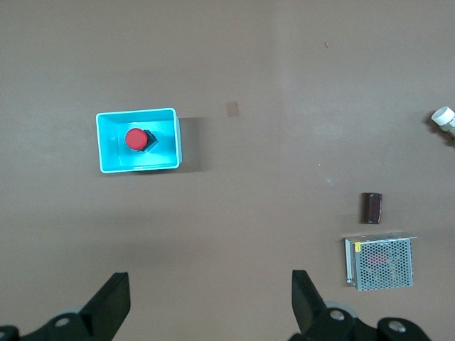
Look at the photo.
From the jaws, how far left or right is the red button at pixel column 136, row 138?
Close to 15 cm to the left.
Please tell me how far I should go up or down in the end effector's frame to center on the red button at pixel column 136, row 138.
Move the gripper 9 cm up.
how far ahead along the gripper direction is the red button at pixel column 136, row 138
Approximately 32 cm.
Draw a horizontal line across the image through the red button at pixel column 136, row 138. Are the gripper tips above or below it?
In the image, the gripper tips are below the red button at pixel column 136, row 138.
